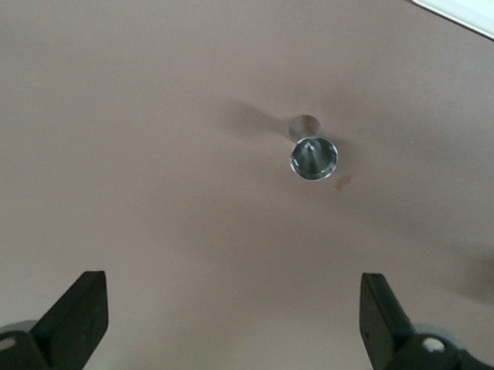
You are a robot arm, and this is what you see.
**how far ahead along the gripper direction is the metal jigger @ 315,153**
about 27.3 cm

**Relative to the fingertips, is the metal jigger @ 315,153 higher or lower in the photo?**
higher

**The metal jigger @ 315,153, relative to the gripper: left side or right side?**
right

